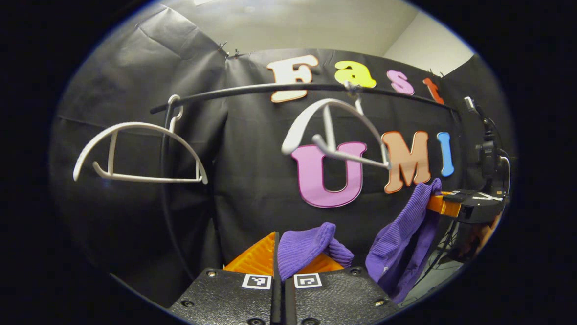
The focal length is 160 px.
What depth does the camera see the spot at pixel (291, 188) at in centimeters? Digits only.
58.0
How far is the spot at pixel (264, 115) from where the picture was taken in centimeters? Digits only.
63.7
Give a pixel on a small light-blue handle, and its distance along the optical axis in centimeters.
small light-blue handle not visible
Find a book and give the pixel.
can't see any book
Compute the depth of the black rail at (262, 88) in camera coordinates. [centimeters] Digits only.
24.0
